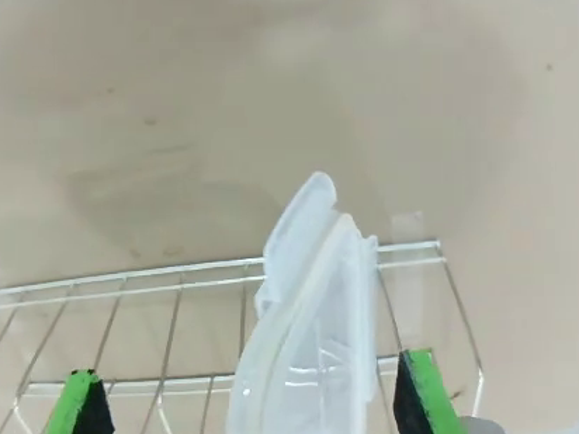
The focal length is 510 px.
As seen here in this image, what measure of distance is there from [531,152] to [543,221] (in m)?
0.043

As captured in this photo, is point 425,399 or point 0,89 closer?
point 425,399

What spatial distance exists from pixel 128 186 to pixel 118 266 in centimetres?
5.4

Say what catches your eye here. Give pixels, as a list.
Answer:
- wire rack (94, 320)
- lid (298, 336)

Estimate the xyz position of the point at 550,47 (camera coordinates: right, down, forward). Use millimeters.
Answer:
(134, -90, 230)

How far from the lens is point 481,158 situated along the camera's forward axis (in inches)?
10.18

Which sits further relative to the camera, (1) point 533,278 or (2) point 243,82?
(1) point 533,278

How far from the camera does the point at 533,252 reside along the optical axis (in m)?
0.281

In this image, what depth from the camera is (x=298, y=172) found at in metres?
0.268

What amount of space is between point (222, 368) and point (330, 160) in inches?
6.33

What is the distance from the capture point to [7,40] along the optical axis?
9.49 inches

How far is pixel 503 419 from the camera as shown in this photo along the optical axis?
0.343m

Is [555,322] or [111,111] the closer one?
[111,111]

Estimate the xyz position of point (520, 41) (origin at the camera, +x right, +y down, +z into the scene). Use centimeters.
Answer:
(11.7, -9.1, 23.1)

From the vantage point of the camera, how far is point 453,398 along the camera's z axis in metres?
0.332

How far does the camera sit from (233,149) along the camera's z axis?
0.264 metres

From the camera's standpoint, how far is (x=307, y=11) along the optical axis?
0.233 metres

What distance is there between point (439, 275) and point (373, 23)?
5.82 inches
